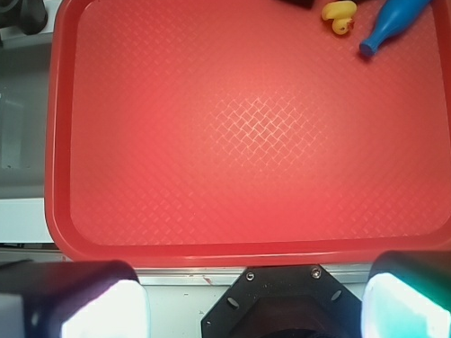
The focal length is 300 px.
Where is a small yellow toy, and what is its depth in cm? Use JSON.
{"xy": [339, 15], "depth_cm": 28.4}
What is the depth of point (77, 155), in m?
0.298
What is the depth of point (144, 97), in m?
0.302
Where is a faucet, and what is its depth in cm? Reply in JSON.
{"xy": [9, 6], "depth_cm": 28.8}
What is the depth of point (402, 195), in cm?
28.9
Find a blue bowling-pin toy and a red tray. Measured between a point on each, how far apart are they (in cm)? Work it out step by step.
Blue bowling-pin toy: at (403, 8), depth ≈ 27.3 cm
Red tray: at (64, 87), depth ≈ 29.8 cm
Difference in the image plane ≈ 34.9 cm
Depth difference = 29.8 - 27.3 = 2.5 cm
Straight-line distance = √(difference in the image plane² + depth difference²) = √(34.9² + 2.5²) = 35.0 cm
